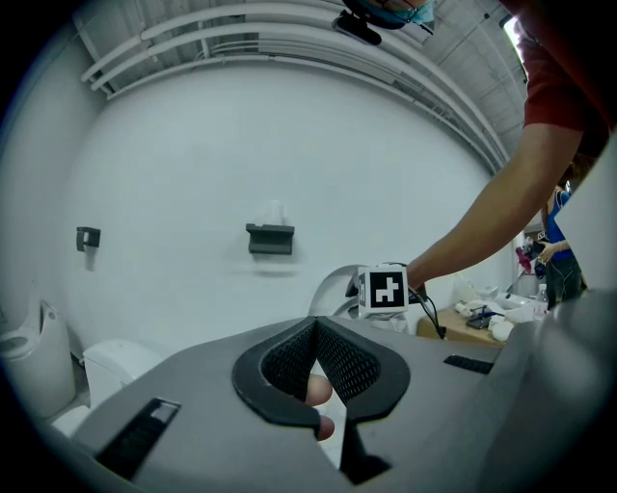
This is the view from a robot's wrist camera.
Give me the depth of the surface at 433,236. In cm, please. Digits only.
78.6
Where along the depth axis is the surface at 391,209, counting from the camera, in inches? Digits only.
28.4
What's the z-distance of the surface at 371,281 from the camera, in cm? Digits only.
19.6
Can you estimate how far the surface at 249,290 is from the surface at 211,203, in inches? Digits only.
15.2
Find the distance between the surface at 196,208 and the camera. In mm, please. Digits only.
499
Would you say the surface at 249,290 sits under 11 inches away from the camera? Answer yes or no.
No
